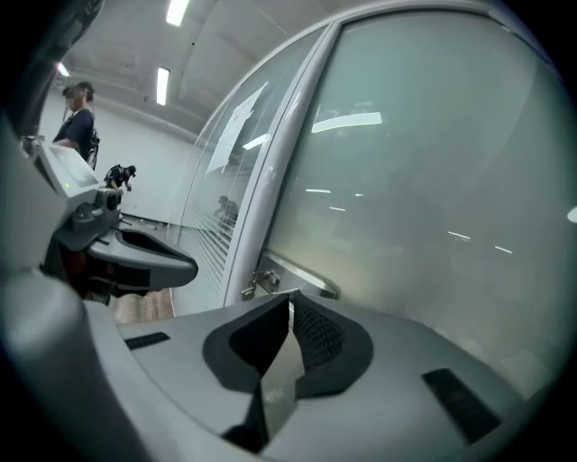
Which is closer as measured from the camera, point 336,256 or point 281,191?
point 336,256

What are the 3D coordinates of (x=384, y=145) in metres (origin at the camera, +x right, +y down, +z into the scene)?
(0.156, -0.132, 0.172)

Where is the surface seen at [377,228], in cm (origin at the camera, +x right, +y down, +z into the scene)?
(12.4, 0.2, 16.8)

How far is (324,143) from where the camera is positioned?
247 millimetres

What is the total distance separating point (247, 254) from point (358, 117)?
35.5 cm

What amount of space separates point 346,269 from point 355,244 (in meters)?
0.038

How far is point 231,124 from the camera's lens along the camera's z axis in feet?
1.941

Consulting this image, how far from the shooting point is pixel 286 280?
237 mm

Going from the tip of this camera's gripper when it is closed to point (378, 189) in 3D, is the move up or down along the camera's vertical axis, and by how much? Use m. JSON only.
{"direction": "up", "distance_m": 0.110}

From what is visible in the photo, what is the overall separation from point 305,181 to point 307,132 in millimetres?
135

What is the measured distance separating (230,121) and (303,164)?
714mm

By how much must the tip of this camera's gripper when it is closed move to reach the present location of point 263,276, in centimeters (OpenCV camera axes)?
(-4.3, 4.8, 16.3)

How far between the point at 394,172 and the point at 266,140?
27.2 cm

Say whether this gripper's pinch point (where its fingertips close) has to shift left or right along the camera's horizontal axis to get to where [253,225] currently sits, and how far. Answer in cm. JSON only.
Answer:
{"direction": "left", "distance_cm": 6.2}

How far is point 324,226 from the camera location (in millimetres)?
220

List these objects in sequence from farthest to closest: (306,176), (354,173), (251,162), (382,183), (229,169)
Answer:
(229,169)
(251,162)
(306,176)
(354,173)
(382,183)

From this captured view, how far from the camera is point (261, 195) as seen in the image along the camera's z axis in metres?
0.268

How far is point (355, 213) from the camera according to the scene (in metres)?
0.191

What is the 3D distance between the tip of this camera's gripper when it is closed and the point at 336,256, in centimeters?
12.3

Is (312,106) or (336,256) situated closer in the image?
(336,256)

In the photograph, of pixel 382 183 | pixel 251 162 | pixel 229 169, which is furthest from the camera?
pixel 229 169

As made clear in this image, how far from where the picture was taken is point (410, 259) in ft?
0.438

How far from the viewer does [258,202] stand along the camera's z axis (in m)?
0.268

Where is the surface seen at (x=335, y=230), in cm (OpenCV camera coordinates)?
(7.6, 0.5, 20.7)

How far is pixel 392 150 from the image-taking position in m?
0.163

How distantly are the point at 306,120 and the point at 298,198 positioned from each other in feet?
0.704
